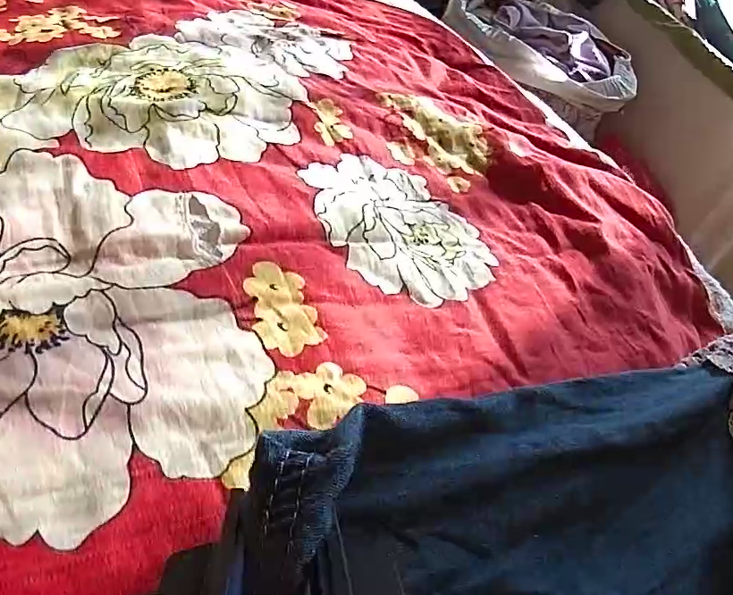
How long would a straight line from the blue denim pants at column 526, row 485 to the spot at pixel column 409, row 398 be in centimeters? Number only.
6.5
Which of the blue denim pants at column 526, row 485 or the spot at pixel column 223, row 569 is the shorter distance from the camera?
spot at pixel column 223, row 569
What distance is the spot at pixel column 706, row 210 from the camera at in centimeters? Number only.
137.8
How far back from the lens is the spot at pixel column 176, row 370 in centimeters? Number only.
17.4
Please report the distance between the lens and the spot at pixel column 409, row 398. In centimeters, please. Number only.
21.2
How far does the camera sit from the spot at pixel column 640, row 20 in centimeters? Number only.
149.9
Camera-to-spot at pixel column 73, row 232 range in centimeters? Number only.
19.0
